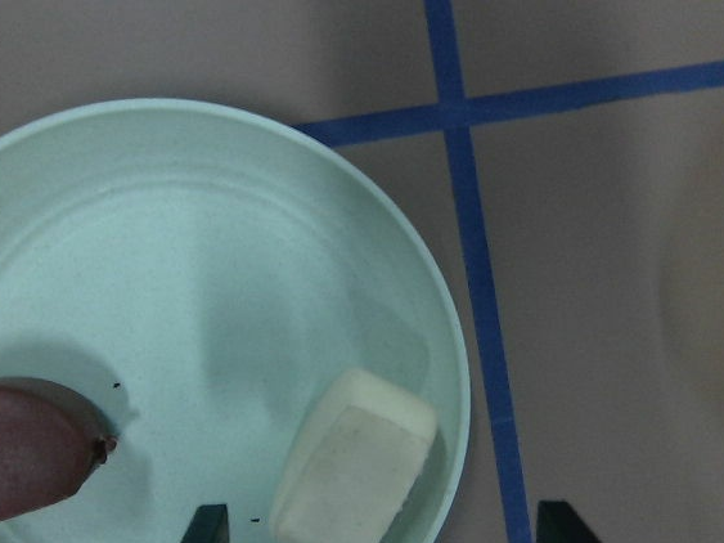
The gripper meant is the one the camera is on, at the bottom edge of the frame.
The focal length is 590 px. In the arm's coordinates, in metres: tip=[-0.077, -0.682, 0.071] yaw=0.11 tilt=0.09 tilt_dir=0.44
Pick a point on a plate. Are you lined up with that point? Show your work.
Plate: at (178, 260)
Going straight down, the gripper lands at: (369, 496)
Error right in the picture ≈ -0.063 m
Error up in the picture ≈ 0.071 m
Picture right, in the arm's axes = (cos(yaw), sin(yaw)) = (cos(0.11), sin(0.11)) = (0.994, 0.110)
Picture up, in the arm's axes = (-sin(yaw), cos(yaw)) = (-0.110, 0.994)
Move = error right × picture right + error up × picture up = -0.063 × (0.994, 0.110) + 0.071 × (-0.110, 0.994) = (-0.070, 0.064) m
Goal = tip + move = (-0.077, -0.682) + (-0.070, 0.064) = (-0.147, -0.618) m
Length of the move = √((-0.070)² + 0.064²) = 0.095 m
Lined up (within 0.02 m)? 0.095 ≥ 0.02, so no
